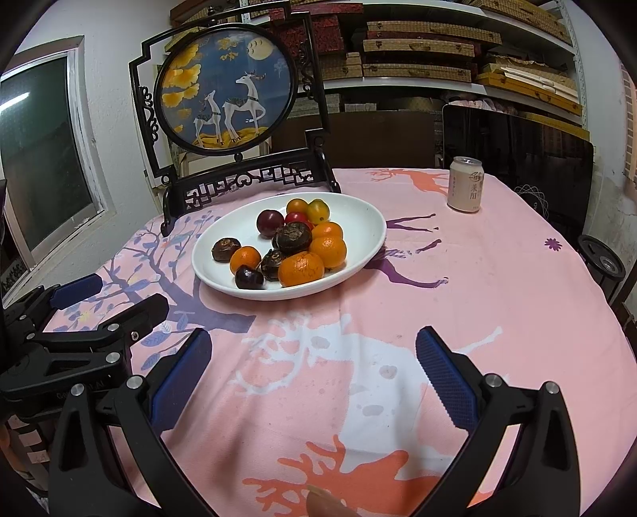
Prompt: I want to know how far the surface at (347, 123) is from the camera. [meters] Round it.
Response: roughly 1.04 m

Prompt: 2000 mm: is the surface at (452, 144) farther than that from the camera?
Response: no

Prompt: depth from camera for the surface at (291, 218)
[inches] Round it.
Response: roughly 14 in

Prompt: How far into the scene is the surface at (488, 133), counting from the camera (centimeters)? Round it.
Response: roughly 78 cm

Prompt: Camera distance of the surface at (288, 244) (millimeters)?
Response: roughly 263 mm

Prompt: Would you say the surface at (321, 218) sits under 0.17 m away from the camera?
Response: no

